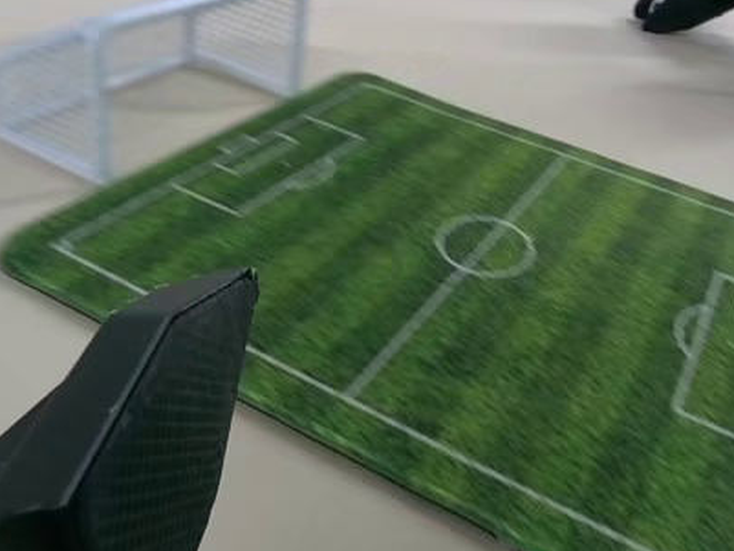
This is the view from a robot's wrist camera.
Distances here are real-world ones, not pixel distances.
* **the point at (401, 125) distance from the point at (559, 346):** 5.8 inches.
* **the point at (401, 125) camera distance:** 12.5 inches.
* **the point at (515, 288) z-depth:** 8.9 inches.
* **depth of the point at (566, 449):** 6.8 inches.
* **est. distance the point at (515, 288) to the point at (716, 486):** 3.3 inches.
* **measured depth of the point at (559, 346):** 8.1 inches.
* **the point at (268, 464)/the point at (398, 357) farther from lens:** The point at (398, 357).
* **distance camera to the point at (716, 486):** 6.5 inches.
